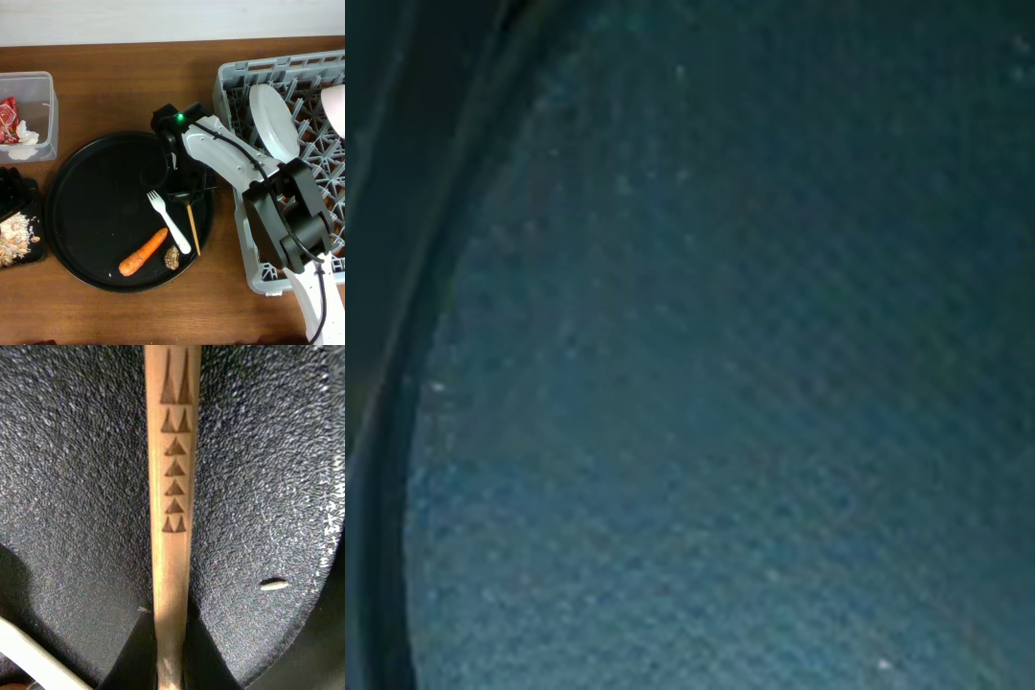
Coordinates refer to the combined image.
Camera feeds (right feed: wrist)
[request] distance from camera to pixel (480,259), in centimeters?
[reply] 27.3 cm
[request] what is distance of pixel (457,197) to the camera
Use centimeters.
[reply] 26.1 cm
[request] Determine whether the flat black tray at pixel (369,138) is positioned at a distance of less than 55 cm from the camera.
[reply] yes
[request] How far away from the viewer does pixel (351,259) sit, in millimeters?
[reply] 269 mm
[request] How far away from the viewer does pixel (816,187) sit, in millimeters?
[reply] 296 mm
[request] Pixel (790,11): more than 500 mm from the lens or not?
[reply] no
